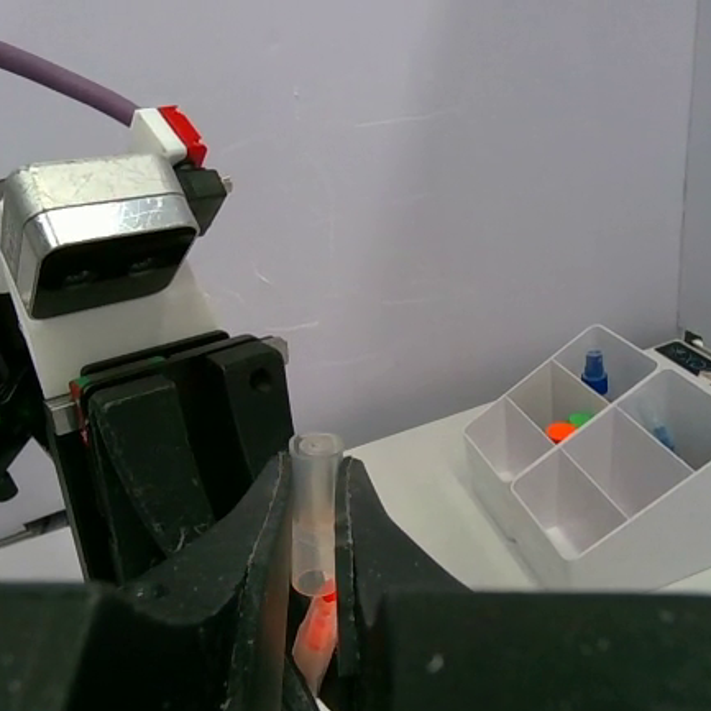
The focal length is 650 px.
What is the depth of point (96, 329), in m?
0.189
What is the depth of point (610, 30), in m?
0.629
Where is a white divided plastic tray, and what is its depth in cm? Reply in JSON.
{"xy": [605, 508], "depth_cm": 47.6}
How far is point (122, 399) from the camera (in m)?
0.173
